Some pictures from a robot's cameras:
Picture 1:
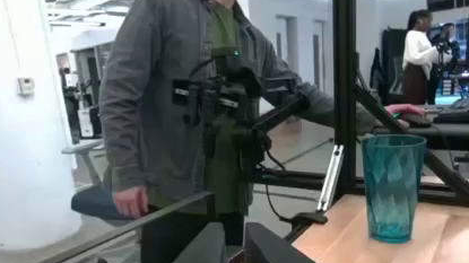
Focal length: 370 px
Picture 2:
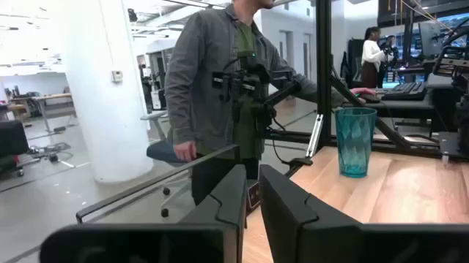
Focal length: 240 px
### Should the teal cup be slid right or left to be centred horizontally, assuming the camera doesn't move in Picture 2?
left

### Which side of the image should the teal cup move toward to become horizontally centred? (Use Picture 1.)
left

